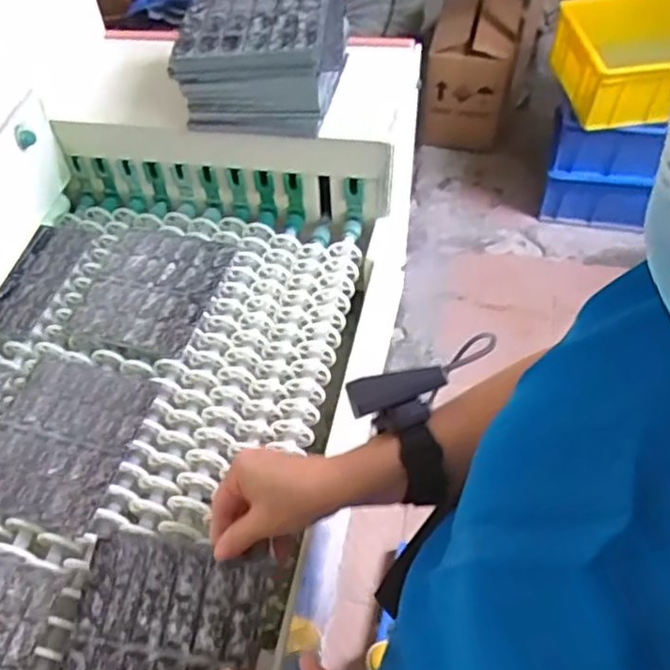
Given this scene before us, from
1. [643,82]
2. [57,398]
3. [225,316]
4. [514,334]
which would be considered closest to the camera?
[57,398]

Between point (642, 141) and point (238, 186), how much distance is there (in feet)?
4.798

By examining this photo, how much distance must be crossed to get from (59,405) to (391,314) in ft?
2.016

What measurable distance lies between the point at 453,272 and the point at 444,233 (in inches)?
5.96

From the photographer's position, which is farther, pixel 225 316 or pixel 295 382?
pixel 225 316

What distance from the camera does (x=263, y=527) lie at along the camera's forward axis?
47.0 centimetres

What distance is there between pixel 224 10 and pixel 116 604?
608mm

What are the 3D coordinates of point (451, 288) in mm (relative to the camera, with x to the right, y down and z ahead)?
(342, -133, 2010)

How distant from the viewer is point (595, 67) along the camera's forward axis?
5.681 feet

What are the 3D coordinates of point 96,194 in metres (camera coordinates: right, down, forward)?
(-0.323, -0.189, 0.866)

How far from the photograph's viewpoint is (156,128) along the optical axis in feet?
2.515

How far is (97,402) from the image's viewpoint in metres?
0.622

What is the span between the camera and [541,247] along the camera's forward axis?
207.8 centimetres

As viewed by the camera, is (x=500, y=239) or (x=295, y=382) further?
(x=500, y=239)

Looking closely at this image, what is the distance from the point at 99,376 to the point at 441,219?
5.442 ft

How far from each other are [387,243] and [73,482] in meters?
0.628

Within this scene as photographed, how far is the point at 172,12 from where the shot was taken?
2365mm

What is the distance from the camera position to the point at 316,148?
2.415 feet

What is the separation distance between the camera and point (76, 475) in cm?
57.2

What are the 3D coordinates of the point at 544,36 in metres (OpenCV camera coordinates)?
(0.644, -0.927, 2.203)

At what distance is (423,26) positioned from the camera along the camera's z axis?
8.423ft

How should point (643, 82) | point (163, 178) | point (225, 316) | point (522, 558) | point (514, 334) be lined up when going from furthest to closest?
point (514, 334) > point (643, 82) > point (163, 178) > point (225, 316) > point (522, 558)
